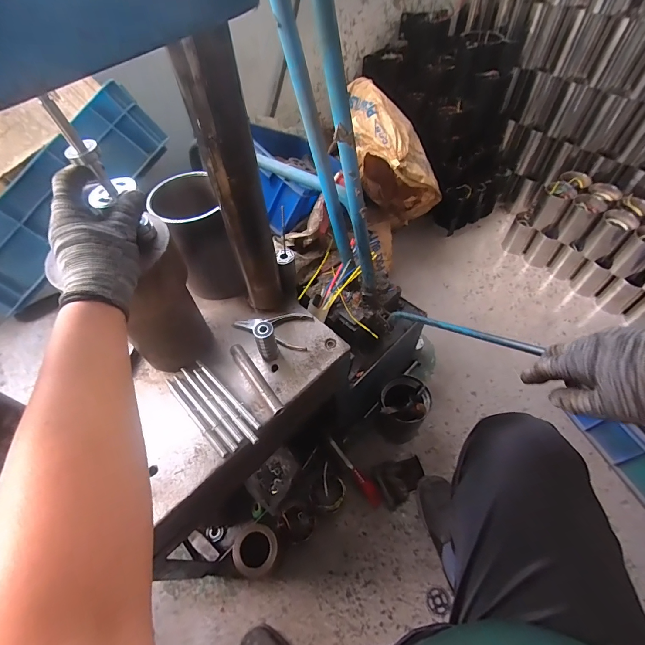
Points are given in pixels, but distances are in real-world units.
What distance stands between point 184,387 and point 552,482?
1.705 feet

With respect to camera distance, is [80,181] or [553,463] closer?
[80,181]

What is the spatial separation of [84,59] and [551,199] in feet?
4.29

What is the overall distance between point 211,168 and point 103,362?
25.8 centimetres

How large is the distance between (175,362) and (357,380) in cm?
37.4

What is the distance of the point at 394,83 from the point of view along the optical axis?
1278mm

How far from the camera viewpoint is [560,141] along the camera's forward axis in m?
1.22

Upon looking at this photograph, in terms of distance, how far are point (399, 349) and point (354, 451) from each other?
304 millimetres

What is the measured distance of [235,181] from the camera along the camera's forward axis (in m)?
0.43

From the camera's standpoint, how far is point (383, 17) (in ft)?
4.07

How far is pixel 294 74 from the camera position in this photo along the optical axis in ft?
1.57

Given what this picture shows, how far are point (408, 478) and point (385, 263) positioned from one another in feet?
2.26

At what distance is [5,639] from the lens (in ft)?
0.56

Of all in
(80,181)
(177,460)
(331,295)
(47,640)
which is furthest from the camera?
(331,295)

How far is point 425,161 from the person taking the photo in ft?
3.44

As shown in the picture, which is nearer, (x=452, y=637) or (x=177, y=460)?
(x=452, y=637)

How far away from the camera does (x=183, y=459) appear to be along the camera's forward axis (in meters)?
0.49

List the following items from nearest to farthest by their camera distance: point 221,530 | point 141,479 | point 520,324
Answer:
point 141,479 < point 221,530 < point 520,324

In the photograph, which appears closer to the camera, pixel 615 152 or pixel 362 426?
pixel 362 426

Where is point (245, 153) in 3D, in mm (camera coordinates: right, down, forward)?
(-92, -203, 412)

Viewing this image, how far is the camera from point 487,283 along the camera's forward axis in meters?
1.23

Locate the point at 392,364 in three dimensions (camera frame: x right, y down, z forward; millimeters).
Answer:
(194, 116, 960)

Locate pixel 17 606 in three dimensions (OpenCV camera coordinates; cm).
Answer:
(-15.6, 14.5, 17.6)
